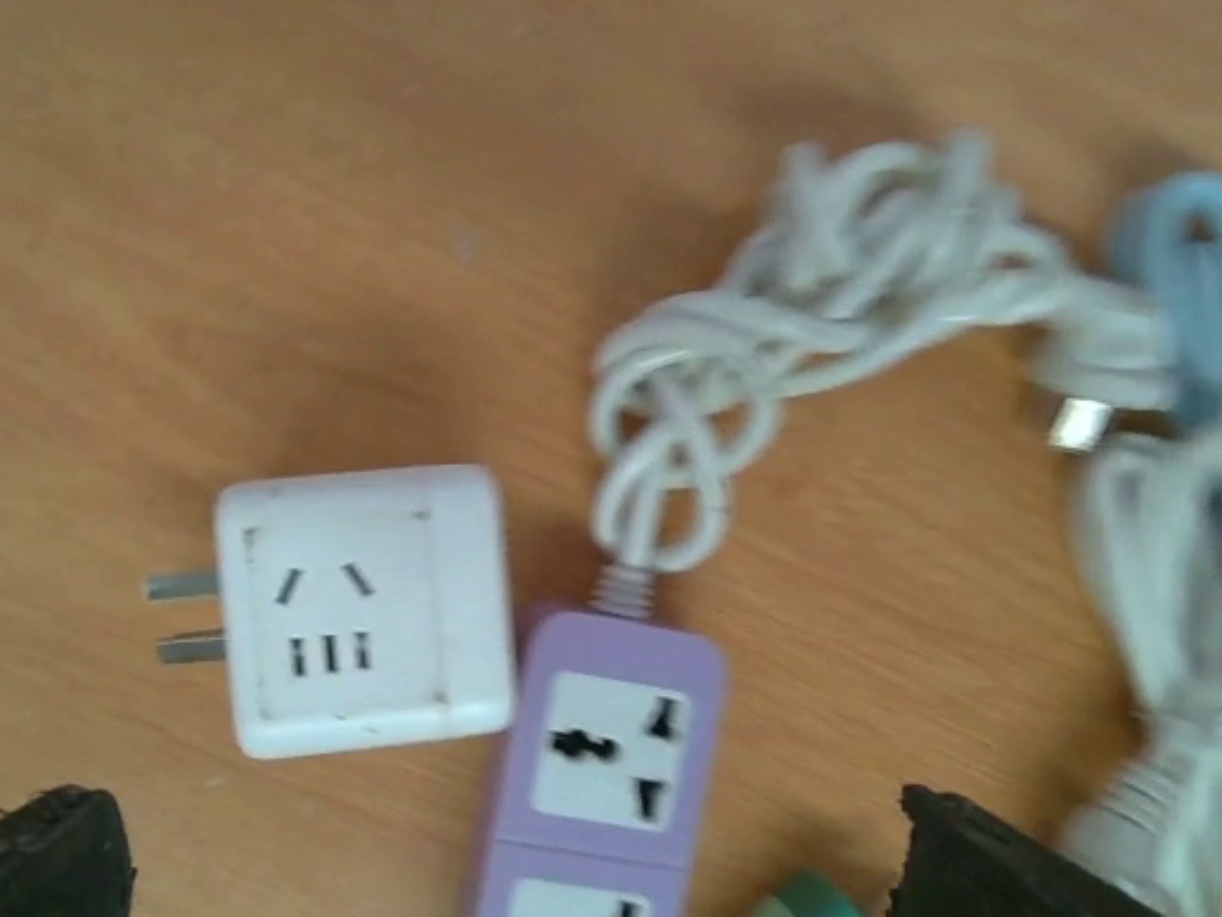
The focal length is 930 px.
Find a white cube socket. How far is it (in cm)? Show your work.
Location: (361, 581)
Endpoints: (223, 623), (508, 596)
Apparent size = √((508 − 223)² + (623 − 596)²) = 286 px
Real size ≈ 5.8 cm
Distance = focal length × real size / apparent size = 930 × 5.8 / 286 = 18.9 cm
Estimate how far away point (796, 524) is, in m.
0.259
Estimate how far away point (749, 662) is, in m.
0.256
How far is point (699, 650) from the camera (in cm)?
22.3
